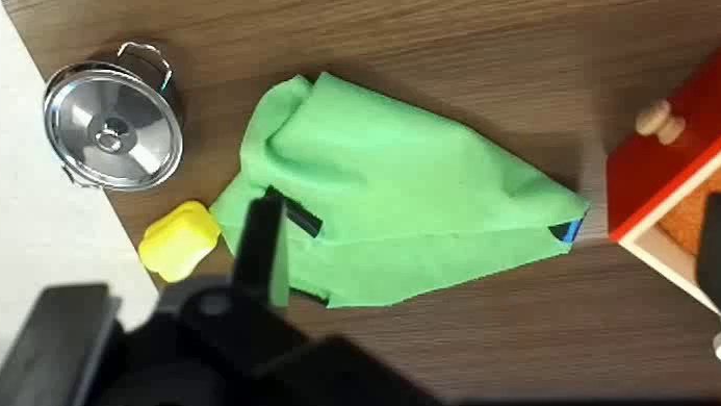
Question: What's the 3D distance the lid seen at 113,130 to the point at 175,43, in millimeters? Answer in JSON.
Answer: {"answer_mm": 74}

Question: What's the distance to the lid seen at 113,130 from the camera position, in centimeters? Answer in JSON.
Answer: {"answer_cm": 52.7}

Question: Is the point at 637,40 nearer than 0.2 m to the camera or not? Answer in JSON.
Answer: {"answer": false}

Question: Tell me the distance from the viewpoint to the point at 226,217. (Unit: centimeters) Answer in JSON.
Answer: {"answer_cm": 57.9}

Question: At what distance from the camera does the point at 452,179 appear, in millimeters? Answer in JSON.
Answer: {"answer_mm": 502}

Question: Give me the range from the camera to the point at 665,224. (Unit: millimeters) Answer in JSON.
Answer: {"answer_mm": 435}

